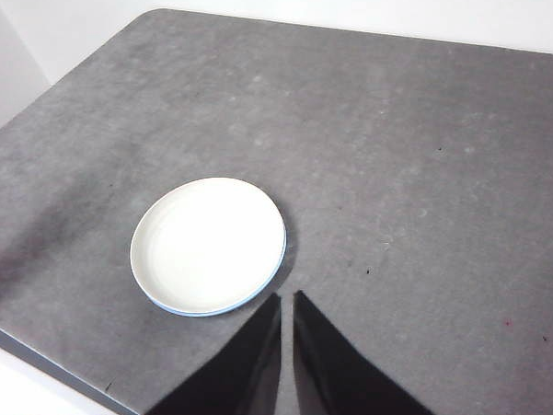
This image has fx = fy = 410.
Q1. the white plate at (x=207, y=246) or pixel (x=527, y=374) nearer to camera
A1. pixel (x=527, y=374)

Q2. From the camera, how far is the blue plate at (x=280, y=256) (inches)?
A2. 21

Q3. Find the distance between pixel (x=493, y=341) and the camera. Give it in inches.
A3. 17

Q4. What's the camera depth reading for pixel (x=278, y=200) (inches)?
A4. 24

Q5. How far back from the lens is pixel (x=4, y=78) (inches)?
A5. 54

Q6. How far apart, point to point, are pixel (x=278, y=200) and the blue plate at (x=280, y=256) (inches)?
A6. 4

Q7. From where this photo was taken, how far away is pixel (x=24, y=213) (inches)?
A7. 26

Q8. Please tell me the depth of pixel (x=247, y=243) as seen from the camera. Give it in inches.
A8. 22

